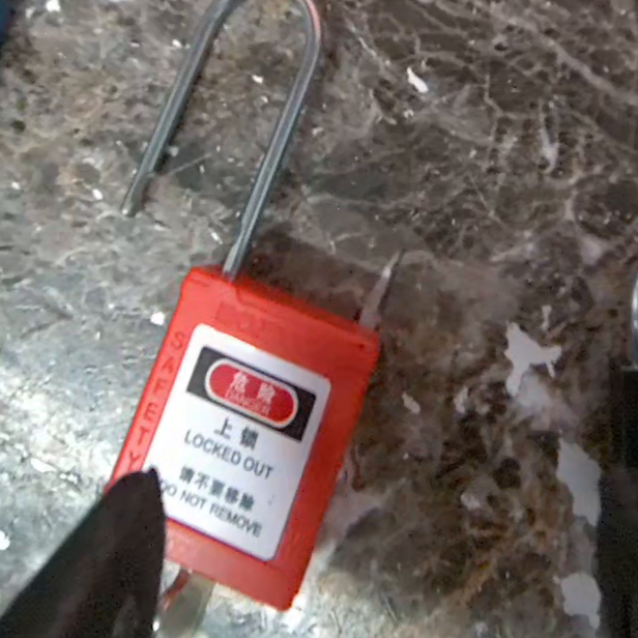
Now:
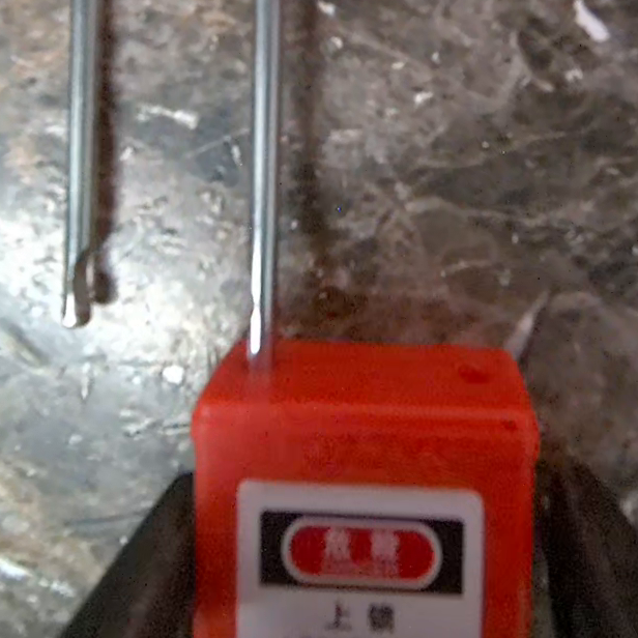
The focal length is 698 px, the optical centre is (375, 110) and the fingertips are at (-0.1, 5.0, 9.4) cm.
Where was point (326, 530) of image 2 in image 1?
[236, 371]
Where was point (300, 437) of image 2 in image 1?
[238, 312]
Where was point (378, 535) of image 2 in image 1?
[264, 385]
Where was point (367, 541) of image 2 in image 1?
[257, 386]
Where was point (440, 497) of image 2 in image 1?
[308, 376]
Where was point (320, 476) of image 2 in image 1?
[242, 338]
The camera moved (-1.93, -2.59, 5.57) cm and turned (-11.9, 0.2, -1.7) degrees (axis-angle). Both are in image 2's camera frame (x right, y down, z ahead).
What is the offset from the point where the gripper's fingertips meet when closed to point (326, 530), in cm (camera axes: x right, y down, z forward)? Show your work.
Match in image 1: (236, 371)
Lens distortion: small
With the camera's turn undone = (236, 371) rotated by (11.9, -0.2, 1.7) degrees = (236, 212)
Disparity in y = 212 - 530 = -318 px
Pixels from centre = 212 - 110 = 102 px
Depth = (focal length · move down - pixels from centre · move ahead) / disparity = (698 · (-2.59) - 102 · 5.57) / (-318) = (-1807.82 - 568.14) / (-318) = -2375.96 / (-318) = 7.5 cm
Right of the camera ≈ -0.5 cm
Down from the camera ≈ 4.2 cm
Offset = (right, down, depth) - fingertips = (-0.5, 4.2, 7.5) - (-0.1, 5.0, 9.4) = (-0.4, -0.8, -1.9) cm
If I closed now, would that point be between the fingertips? maybe
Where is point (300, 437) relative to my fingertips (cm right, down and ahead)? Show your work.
Match in image 1: (238, 312)
Lens distortion: small
With the camera's turn undone = (238, 312) rotated by (11.9, -0.2, 1.7) degrees = (237, 158)
Disparity in y = 158 - 437 = -279 px
Pixels from centre = 158 - 110 = 48 px
Depth = (focal length · move down - pixels from centre · move ahead) / disparity = (698 · (-2.59) - 48 · 5.57) / (-279) = (-1807.82 - 267.36) / (-279) = -2075.18 / (-279) = 7.4 cm
Right of the camera ≈ -0.8 cm
Down from the camera ≈ 3.3 cm
Offset = (right, down, depth) - fingertips = (-0.8, 3.3, 7.4) - (-0.1, 5.0, 9.4) = (-0.7, -1.7, -2.0) cm
If I closed now, would that point be between the fingertips? no
